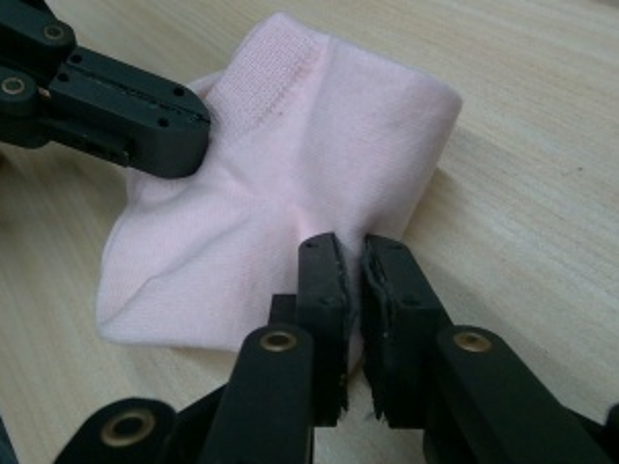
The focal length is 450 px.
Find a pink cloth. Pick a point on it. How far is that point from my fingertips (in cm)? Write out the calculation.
Where the fingertips would meet: pixel (346, 271), depth: about 11.2 cm
Pink cloth: pixel (336, 119), depth: about 9.2 cm
Ahead = object depth - fingertip depth = 9.2 - 11.2 = -2.0 cm
Right of the fingertips: about -0.4 cm
Down from the fingertips: about -3.3 cm
Distance = sqrt(ahead^2 + right^2 + down^2) = sqrt((-2.0)^2 + (-0.4)^2 + (-3.3)^2) = 3.9 cm
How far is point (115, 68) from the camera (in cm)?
11.8
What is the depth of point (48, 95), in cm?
11.5
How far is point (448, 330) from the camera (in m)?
0.071
